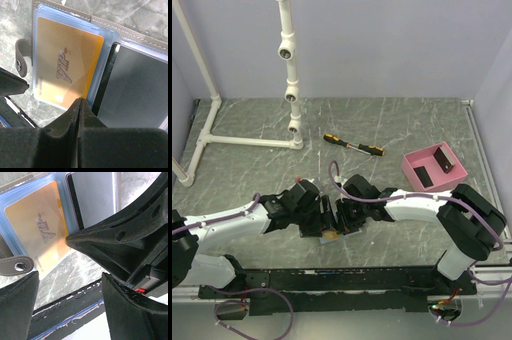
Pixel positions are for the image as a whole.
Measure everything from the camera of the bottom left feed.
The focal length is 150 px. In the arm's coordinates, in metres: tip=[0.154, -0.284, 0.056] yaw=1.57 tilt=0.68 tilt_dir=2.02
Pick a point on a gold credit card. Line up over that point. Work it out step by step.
Gold credit card: at (36, 238)
Going straight down, the gripper lands at: (53, 258)
Offset right in the picture ≈ -0.017 m
Offset up in the picture ≈ 0.032 m
Picture right, in the arm's axes = (cos(yaw), sin(yaw)) = (cos(1.57), sin(1.57)) = (0.001, 1.000)
Picture up, in the arm's axes = (-sin(yaw), cos(yaw)) = (-1.000, 0.001)
Move = offset right · picture right + offset up · picture up = -0.017 · (0.001, 1.000) + 0.032 · (-1.000, 0.001) = (-0.032, -0.017) m
Goal = tip + move = (0.154, -0.284) + (-0.032, -0.017) = (0.122, -0.301) m
Length of the move = √((-0.032)² + (-0.017)²) = 0.036 m
Lined up before the move (within 0.02 m)? 0.036 ≥ 0.02, so no
